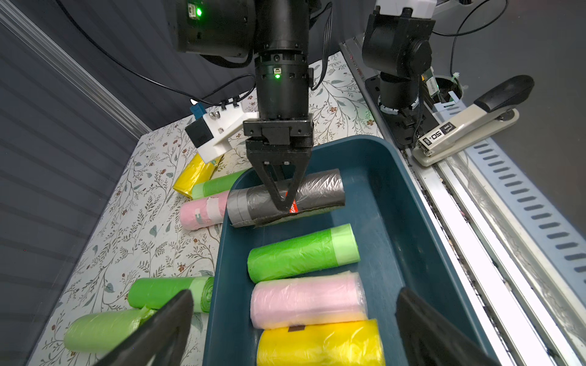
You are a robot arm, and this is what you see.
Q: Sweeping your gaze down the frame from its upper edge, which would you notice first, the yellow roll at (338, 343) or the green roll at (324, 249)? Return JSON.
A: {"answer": "the green roll"}
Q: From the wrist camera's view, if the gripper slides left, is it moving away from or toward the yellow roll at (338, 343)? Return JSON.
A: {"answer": "away from"}
